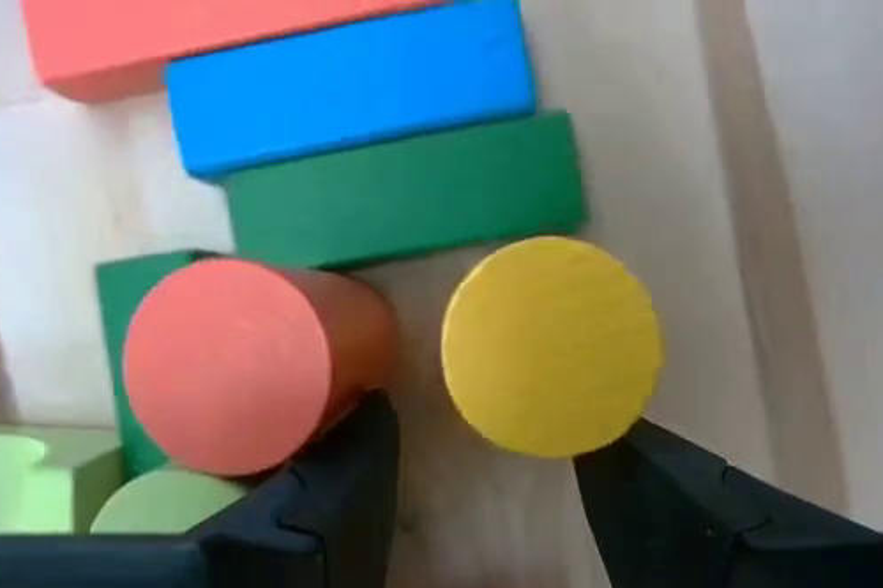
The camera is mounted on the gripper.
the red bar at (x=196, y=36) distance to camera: 12 cm.
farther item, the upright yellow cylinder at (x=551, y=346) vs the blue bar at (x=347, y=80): The blue bar.
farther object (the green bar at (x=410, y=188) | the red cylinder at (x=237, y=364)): The green bar.
